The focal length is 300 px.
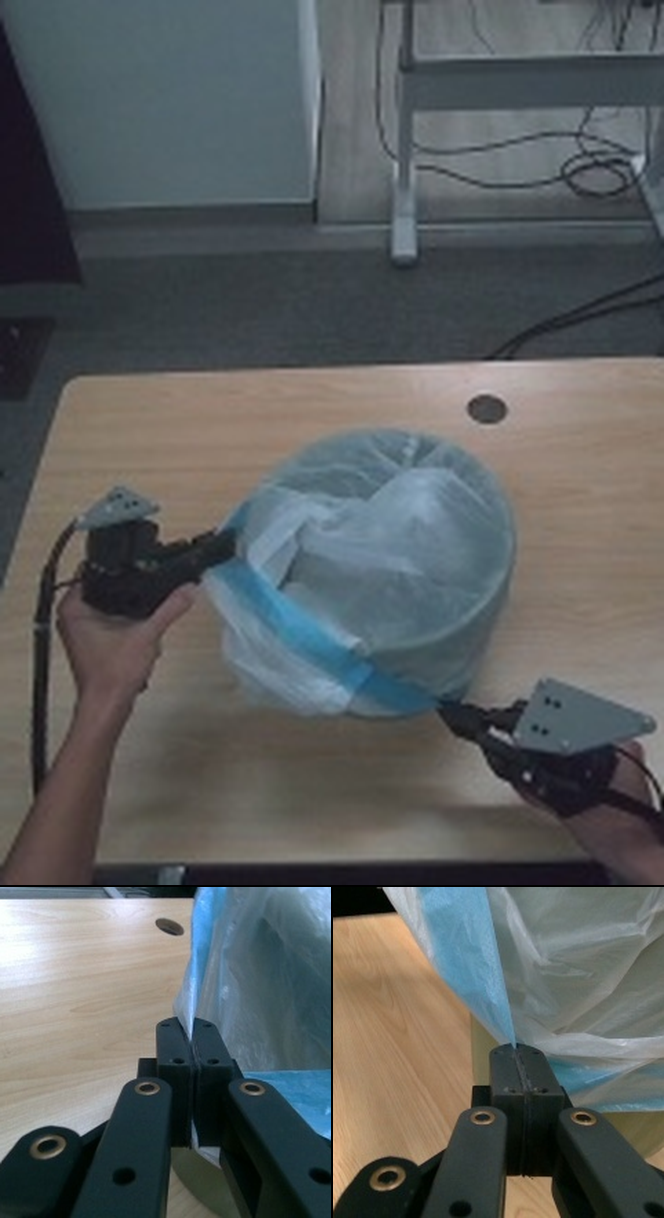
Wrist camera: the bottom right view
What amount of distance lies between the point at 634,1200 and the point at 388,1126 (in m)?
0.170

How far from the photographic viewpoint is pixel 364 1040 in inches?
9.77

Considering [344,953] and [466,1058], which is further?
[344,953]

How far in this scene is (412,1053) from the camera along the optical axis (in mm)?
243

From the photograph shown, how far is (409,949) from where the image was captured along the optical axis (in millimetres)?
388

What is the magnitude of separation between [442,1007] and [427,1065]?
0.083m

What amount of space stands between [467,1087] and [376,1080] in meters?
0.067

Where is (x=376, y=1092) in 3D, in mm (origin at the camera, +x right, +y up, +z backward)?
(-87, -28, -210)

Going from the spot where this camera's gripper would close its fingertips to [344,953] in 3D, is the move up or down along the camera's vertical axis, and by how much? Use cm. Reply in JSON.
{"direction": "up", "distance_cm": 12.8}

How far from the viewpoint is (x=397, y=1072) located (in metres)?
0.226

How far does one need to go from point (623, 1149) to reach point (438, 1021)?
0.778ft

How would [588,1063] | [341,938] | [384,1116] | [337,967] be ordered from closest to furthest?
[588,1063], [384,1116], [337,967], [341,938]

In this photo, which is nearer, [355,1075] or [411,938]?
[355,1075]

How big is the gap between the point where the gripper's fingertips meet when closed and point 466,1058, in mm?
136

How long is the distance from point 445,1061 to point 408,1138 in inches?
2.88

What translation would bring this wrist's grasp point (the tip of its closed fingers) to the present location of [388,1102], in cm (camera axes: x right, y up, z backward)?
(-8.1, -2.8, -9.2)

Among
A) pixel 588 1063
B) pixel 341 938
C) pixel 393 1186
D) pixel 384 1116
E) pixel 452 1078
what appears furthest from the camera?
pixel 341 938

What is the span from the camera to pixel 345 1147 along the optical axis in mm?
176

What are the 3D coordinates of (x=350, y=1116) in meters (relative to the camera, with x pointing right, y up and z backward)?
(-0.097, -0.042, -0.193)

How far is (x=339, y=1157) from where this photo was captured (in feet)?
0.562

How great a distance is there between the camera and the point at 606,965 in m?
0.093

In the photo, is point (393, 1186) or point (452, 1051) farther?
point (452, 1051)

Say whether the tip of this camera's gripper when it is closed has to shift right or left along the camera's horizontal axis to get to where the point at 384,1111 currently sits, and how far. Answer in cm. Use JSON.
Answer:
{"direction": "left", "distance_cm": 8.1}

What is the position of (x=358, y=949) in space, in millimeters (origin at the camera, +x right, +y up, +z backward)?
(-178, 130, -373)

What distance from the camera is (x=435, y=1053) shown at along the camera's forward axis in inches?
9.70

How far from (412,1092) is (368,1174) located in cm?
16.4

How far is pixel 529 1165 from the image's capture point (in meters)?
0.085
